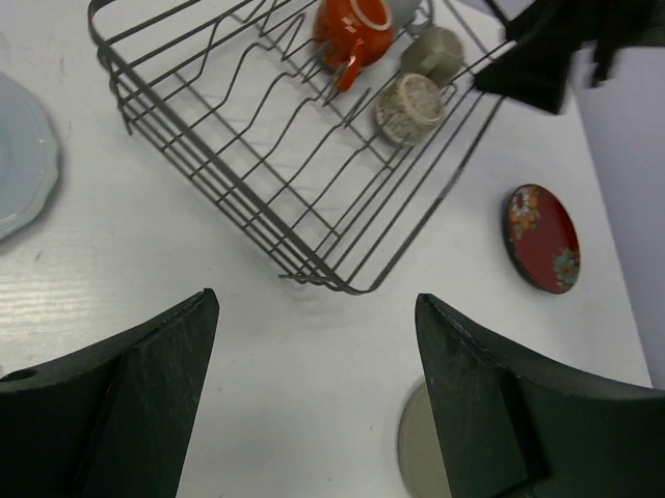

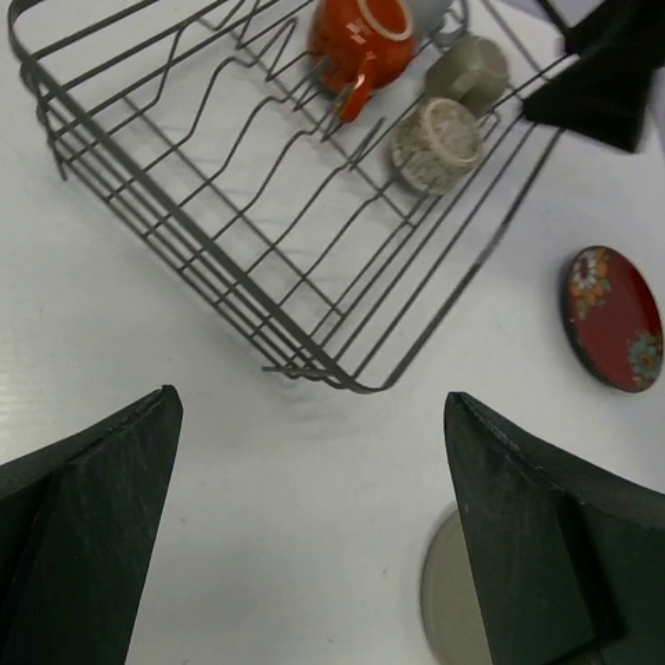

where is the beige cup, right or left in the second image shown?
right

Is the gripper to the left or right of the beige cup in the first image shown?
left

